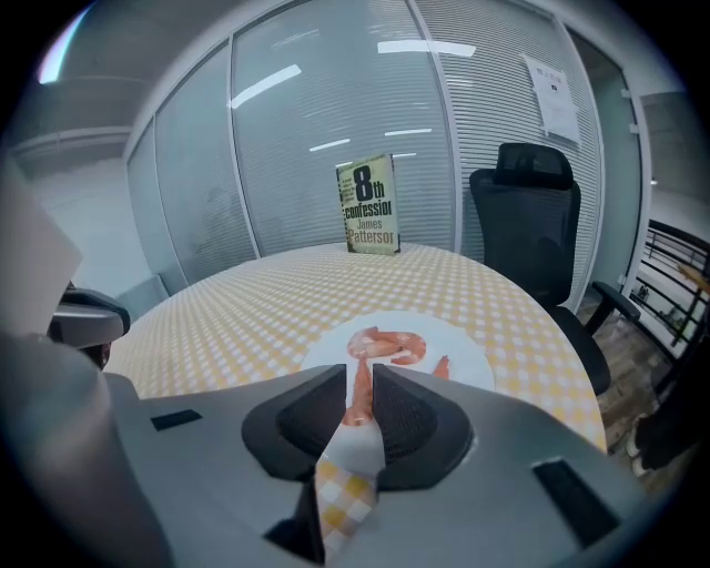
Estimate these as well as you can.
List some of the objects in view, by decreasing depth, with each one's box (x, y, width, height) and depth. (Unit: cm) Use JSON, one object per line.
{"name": "book", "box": [336, 154, 64, 101], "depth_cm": 39.1}
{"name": "pink shrimp", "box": [347, 327, 55, 32], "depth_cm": 15.4}
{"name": "pink shrimp", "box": [371, 328, 55, 37], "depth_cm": 14.4}
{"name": "white plate", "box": [301, 311, 194, 166], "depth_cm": 12.7}
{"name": "pink shrimp", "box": [433, 356, 16, 23], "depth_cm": 11.4}
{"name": "pink shrimp", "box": [342, 358, 31, 68], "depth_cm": 9.7}

